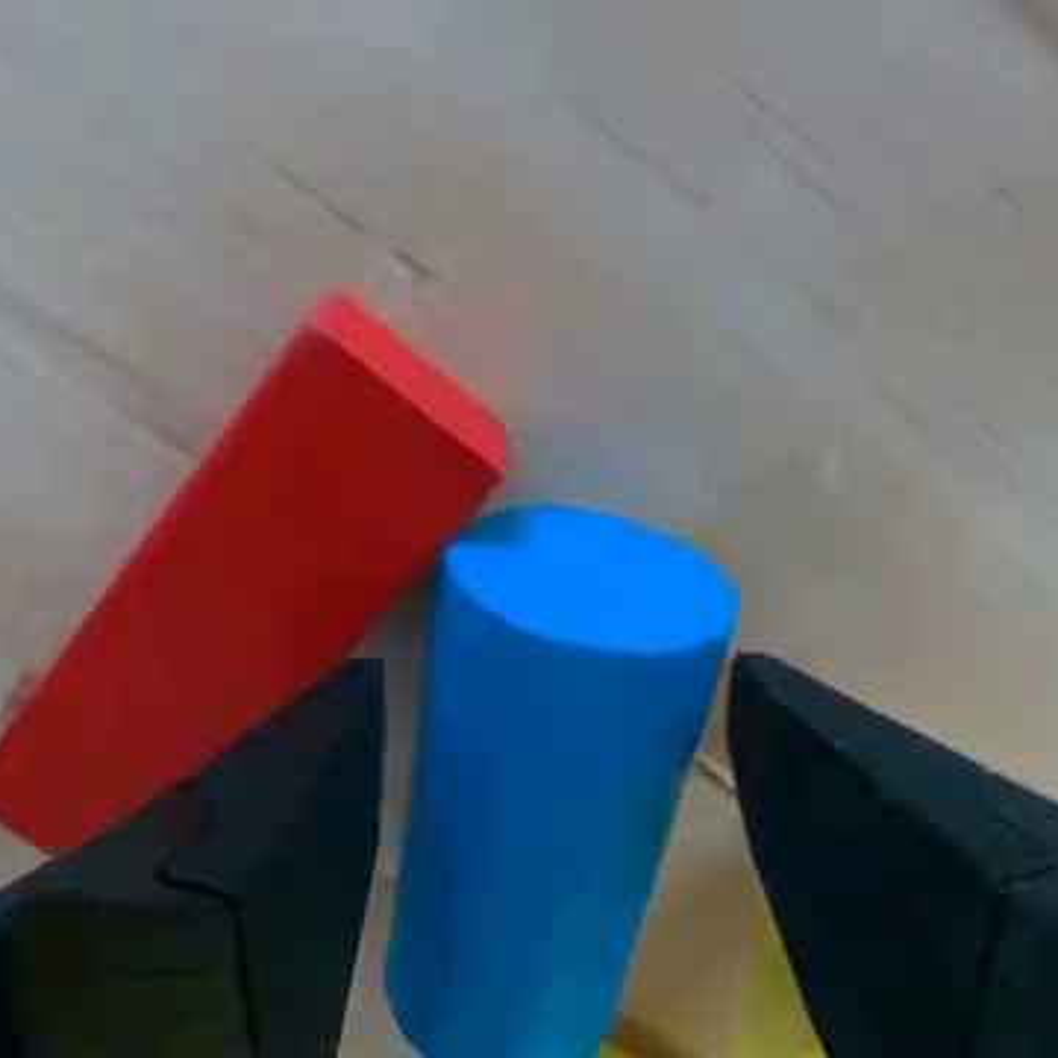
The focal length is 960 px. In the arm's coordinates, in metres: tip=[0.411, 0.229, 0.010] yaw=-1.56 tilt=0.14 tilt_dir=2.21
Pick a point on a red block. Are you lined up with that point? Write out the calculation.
Red block: at (224, 636)
Where the gripper would land: (568, 695)
Gap right in the picture ≈ -0.037 m
Gap up in the picture ≈ 0.009 m
Picture right, in the arm's axes = (cos(yaw), sin(yaw)) = (cos(-1.56), sin(-1.56)) = (0.011, -1.000)
Picture up, in the arm's axes = (-sin(yaw), cos(yaw)) = (1.000, 0.011)
Move = gap right × picture right + gap up × picture up = -0.037 × (0.011, -1.000) + 0.009 × (1.000, 0.011) = (0.009, 0.037) m
Goal = tip + move = (0.411, 0.229) + (0.009, 0.037) = (0.420, 0.266) m
Distance to move = √(0.009² + 0.037²) = 0.038 m
Lined up (within 0.02 m)? 0.038 ≥ 0.02, so no
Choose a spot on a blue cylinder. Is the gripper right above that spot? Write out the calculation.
Blue cylinder: at (545, 747)
Where the gripper would land: (568, 695)
Gap right in the picture ≈ -0.002 m
Gap up in the picture ≈ 0.006 m, after correcting for the viewing angle (in raw pixels, the point is below the landing spot)
Picture right, in the arm's axes = (cos(yaw), sin(yaw)) = (cos(-1.56), sin(-1.56)) = (0.011, -1.000)
Picture up, in the arm's axes = (-sin(yaw), cos(yaw)) = (1.000, 0.011)
Move = gap right × picture right + gap up × picture up = -0.002 × (0.011, -1.000) + 0.006 × (1.000, 0.011) = (0.006, 0.002) m
Goal = tip + move = (0.411, 0.229) + (0.006, 0.002) = (0.417, 0.231) m
Distance to move = √(0.006² + 0.002²) = 0.006 m
Lined up (within 0.02 m)? 0.006 < 0.02, so yes
